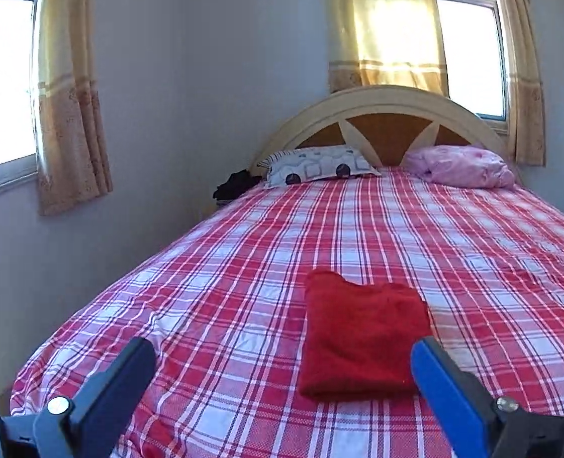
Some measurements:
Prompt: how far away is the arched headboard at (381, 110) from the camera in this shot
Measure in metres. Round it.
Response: 1.8 m.

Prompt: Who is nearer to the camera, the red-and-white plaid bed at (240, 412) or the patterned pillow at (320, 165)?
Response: The red-and-white plaid bed.

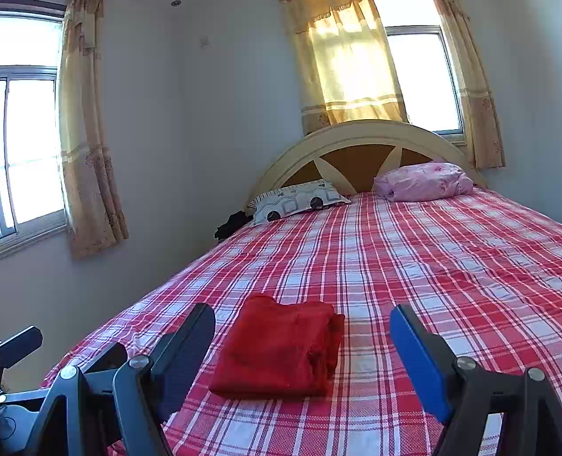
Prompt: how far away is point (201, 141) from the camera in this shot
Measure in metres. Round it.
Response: 2.2 m.

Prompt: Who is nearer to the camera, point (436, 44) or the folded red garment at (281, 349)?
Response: The folded red garment at (281, 349).

